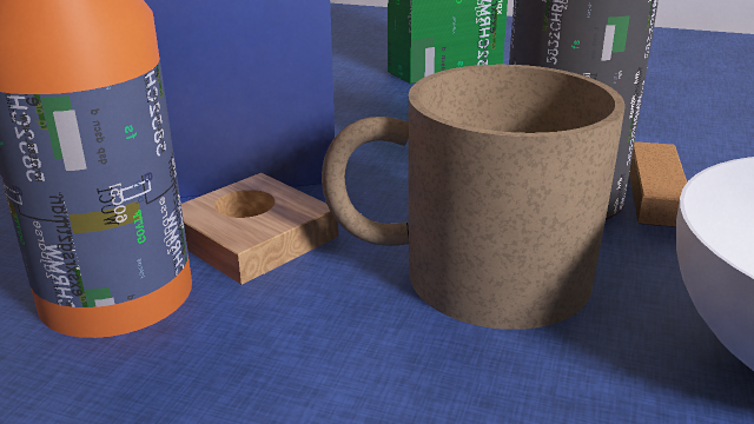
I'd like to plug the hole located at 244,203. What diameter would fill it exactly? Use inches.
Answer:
1.2
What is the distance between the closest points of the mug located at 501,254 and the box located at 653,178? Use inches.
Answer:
1.9
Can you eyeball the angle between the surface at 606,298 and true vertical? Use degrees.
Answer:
90
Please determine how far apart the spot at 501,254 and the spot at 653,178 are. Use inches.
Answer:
5.8
